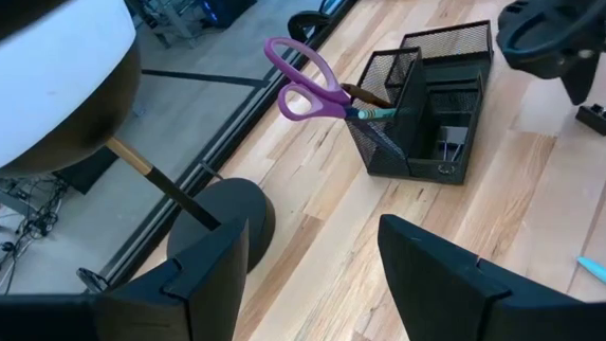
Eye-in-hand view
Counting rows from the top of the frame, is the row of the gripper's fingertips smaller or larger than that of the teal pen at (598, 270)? smaller
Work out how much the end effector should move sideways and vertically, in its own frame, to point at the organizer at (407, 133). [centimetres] right: 11.8 centimetres, then down: 2.9 centimetres
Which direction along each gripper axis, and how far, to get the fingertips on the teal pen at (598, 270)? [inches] right: 8.8 inches, then down: 3.9 inches, then forward: 4.6 inches
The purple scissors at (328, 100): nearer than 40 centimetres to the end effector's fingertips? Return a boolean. true
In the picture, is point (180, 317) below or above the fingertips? below
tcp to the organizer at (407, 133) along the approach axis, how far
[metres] 0.255 metres
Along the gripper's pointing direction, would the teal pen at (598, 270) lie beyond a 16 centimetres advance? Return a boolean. false
